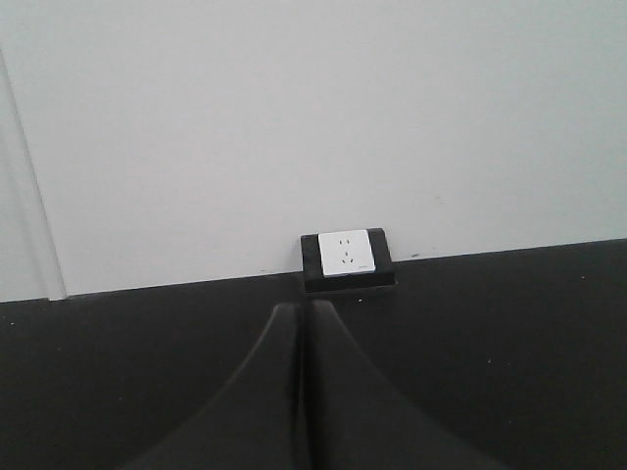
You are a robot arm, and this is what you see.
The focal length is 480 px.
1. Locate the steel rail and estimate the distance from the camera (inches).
Not visible.
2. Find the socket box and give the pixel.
(345,258)
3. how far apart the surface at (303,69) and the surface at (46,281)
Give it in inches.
22.5
